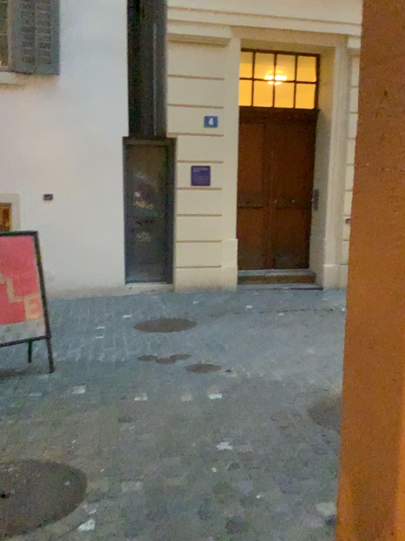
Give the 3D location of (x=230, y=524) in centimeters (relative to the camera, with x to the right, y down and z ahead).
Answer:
(11, 103, 225)

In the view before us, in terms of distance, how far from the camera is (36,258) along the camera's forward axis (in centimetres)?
458

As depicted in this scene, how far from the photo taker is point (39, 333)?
177 inches

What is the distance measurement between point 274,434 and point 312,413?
402 millimetres

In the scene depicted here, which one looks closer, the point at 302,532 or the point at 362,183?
the point at 362,183

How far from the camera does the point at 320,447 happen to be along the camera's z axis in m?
2.96

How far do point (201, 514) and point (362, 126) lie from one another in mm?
1684

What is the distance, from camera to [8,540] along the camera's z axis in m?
2.17

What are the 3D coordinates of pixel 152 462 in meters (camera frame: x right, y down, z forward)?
(-0.25, 0.96, 2.80)

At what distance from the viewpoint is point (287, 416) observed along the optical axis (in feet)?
11.1

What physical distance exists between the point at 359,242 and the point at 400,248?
28cm

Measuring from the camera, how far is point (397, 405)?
135cm

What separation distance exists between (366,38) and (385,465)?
120 centimetres

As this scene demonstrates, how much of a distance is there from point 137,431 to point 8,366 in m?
1.74

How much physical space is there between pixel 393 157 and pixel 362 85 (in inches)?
12.0

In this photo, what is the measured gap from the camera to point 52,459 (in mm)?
2849

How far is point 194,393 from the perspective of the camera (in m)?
3.81

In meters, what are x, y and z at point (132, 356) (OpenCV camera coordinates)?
(-0.60, 0.73, 4.73)

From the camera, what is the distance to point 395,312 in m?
1.39
